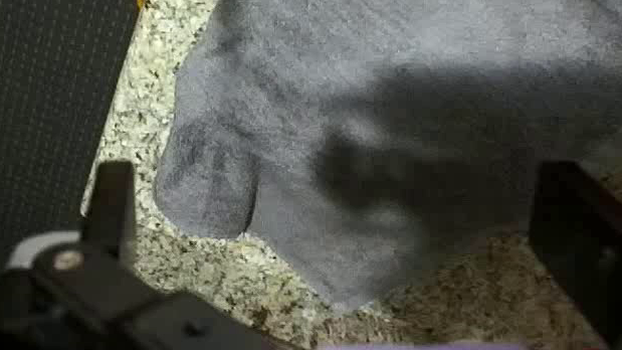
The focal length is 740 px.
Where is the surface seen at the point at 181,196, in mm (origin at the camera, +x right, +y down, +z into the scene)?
(-121, 20, 682)

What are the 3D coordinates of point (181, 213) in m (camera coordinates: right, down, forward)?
(-0.123, 0.037, 0.693)

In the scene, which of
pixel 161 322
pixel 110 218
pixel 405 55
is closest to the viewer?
pixel 161 322

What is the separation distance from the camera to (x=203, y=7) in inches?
22.60

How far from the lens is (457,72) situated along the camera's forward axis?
589 millimetres

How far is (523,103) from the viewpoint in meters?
0.600

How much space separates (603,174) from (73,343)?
1.927ft

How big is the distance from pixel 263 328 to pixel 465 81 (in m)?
0.345

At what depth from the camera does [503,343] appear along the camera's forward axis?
77.2 cm

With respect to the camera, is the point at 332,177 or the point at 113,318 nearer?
the point at 113,318

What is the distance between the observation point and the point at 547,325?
75.4 cm

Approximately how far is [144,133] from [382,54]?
22.1 centimetres

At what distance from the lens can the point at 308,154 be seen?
640 mm

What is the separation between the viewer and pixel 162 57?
0.603 m

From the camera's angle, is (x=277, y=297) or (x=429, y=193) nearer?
(x=429, y=193)

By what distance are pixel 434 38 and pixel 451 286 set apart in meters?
0.264

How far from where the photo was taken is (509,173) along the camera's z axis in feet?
2.099

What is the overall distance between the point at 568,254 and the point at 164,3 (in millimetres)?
475

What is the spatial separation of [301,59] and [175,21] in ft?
0.352

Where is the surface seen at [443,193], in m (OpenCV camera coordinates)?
(0.110, 0.015, 0.654)

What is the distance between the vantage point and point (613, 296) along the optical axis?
0.143 m

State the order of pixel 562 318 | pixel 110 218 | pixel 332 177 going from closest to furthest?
pixel 110 218, pixel 332 177, pixel 562 318

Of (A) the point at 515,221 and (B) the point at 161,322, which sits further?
(A) the point at 515,221
